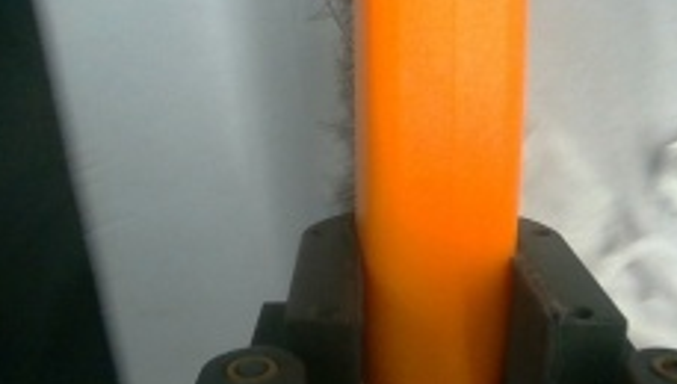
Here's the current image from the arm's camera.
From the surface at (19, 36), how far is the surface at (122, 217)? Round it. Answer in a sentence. They're about 5 cm apart.
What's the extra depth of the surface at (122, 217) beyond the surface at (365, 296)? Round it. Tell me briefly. About 7 cm.
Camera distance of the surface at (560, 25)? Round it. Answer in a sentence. It's about 16 cm away.
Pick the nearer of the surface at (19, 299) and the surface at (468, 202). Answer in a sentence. Pretty sure it's the surface at (468, 202).
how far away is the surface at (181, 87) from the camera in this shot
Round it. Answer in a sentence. I'd say 16 cm.
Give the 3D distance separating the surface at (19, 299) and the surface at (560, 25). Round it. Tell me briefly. 15 cm
